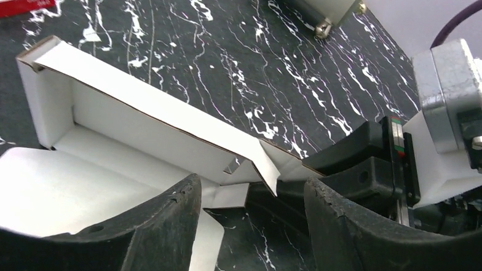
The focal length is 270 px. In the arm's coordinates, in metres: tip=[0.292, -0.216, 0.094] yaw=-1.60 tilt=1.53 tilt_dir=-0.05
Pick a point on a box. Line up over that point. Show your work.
Box: pixel (129, 139)
Spot straight below the gripper: (206, 228)
Error right in the image ≈ -0.071 m
Error up in the image ≈ 0.048 m
Image right, in the arm's axes = (cos(yaw), sin(yaw)) = (cos(-1.60), sin(-1.60)) = (-0.029, -1.000)
Image up, in the arm's axes = (-sin(yaw), cos(yaw)) = (1.000, -0.029)
Move = error right × image right + error up × image up = -0.071 × (-0.029, -1.000) + 0.048 × (1.000, -0.029) = (0.050, 0.070) m
New position = tip + move = (0.292, -0.216) + (0.050, 0.070) = (0.342, -0.146) m
Length of the move = √(0.050² + 0.070²) = 0.086 m
Lined up already (within 0.02 m)? 0.086 ≥ 0.02, so no
